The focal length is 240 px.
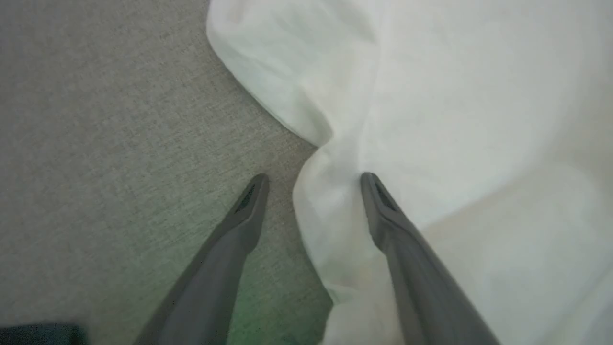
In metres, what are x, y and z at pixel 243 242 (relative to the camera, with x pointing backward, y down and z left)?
(-0.078, 0.026, 0.020)

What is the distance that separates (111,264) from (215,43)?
0.100 m

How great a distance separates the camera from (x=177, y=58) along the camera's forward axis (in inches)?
4.17

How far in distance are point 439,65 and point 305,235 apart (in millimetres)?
98

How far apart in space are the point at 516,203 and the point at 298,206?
0.333 feet

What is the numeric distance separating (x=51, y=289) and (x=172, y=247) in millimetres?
57

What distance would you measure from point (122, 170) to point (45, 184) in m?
0.038

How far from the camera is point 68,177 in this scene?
99mm

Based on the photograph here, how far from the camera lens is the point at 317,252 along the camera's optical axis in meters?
0.094

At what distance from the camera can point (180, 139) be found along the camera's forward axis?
10.0 cm

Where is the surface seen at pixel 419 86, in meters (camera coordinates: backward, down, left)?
(-0.105, -0.035, -0.052)

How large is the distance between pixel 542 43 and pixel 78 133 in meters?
0.226

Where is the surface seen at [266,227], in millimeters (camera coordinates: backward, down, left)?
(-96, 26, 15)

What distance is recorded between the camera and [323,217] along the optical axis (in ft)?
0.311

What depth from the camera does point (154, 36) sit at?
0.354ft

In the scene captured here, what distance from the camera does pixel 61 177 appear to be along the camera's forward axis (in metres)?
0.099

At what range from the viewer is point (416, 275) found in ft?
0.208

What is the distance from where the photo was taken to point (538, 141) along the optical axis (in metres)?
0.109
